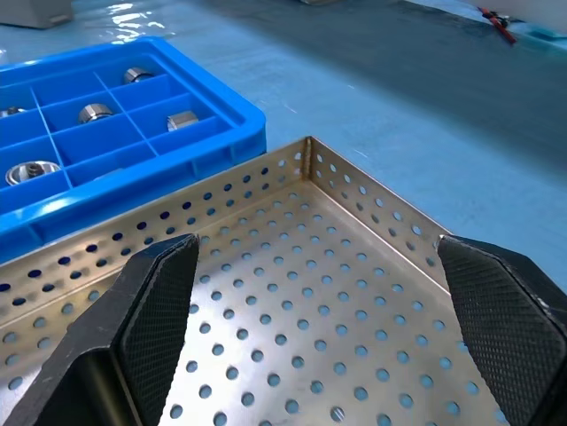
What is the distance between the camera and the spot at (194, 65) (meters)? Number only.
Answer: 0.32
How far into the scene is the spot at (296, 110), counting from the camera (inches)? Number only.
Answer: 14
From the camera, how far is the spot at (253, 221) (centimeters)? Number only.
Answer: 25
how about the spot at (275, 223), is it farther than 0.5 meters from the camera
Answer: nope
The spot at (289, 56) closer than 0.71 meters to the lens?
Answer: yep
